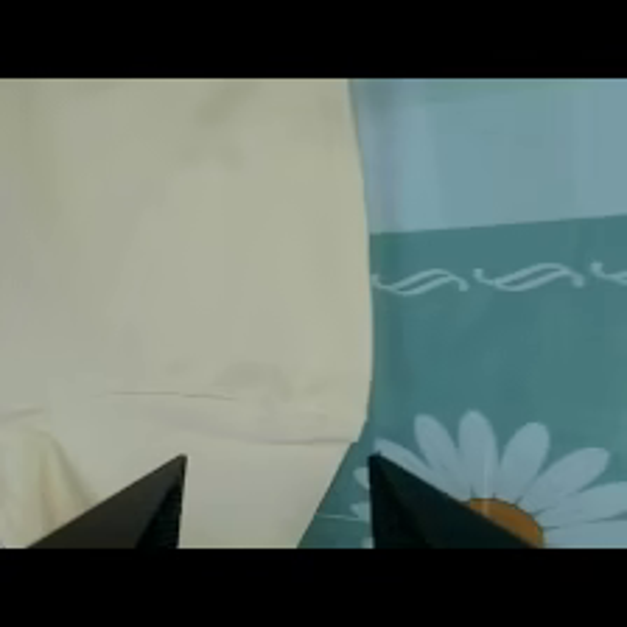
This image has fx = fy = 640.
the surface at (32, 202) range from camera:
0.29 m
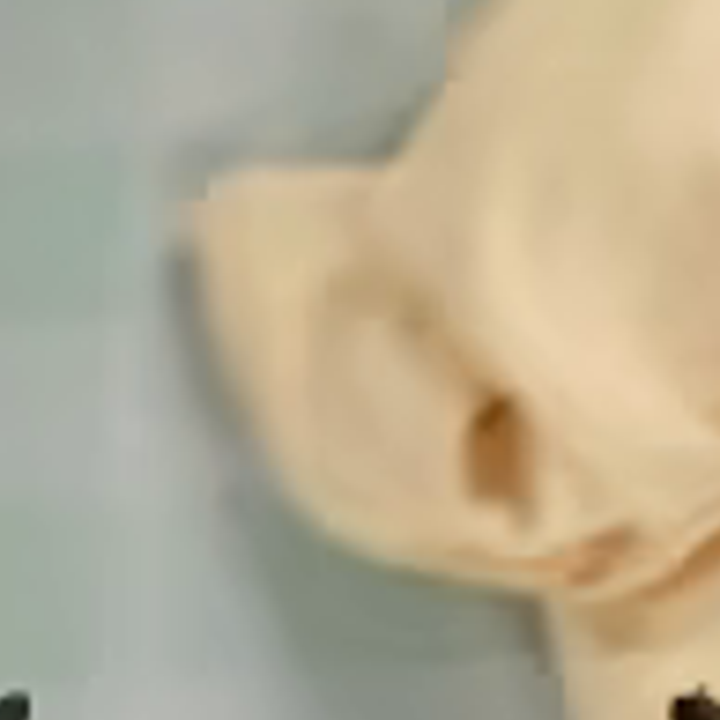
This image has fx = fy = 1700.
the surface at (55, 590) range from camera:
0.38 m
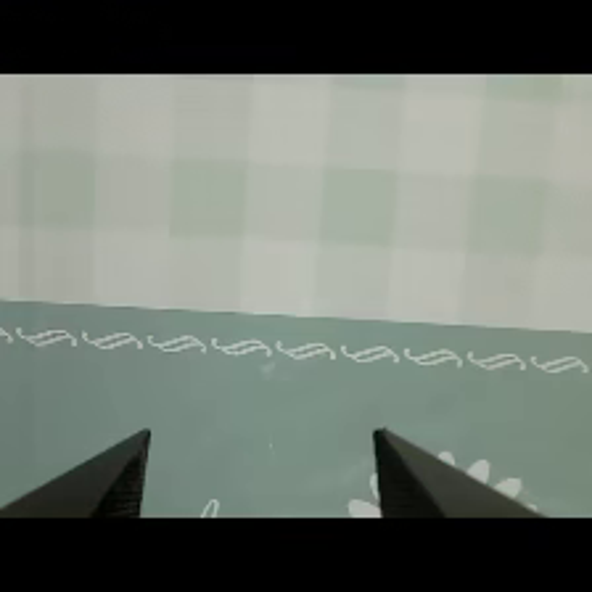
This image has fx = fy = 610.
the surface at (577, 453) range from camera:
0.36 m
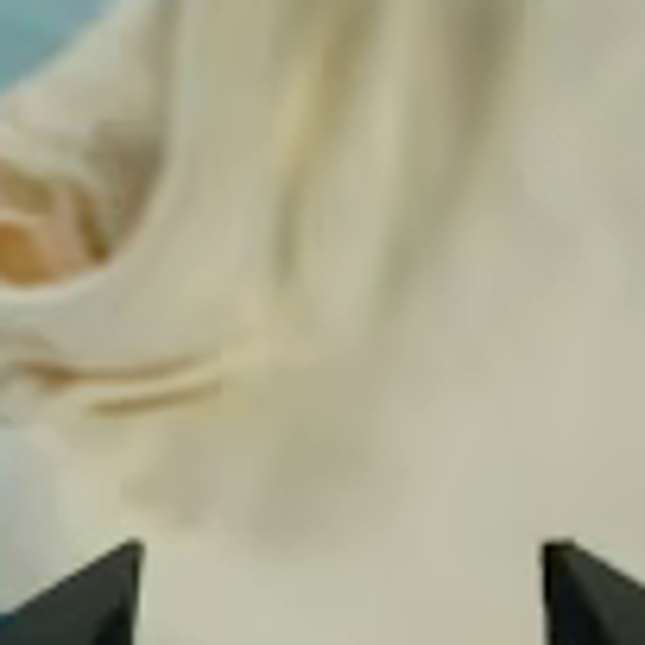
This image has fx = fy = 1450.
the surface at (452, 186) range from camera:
0.28 m
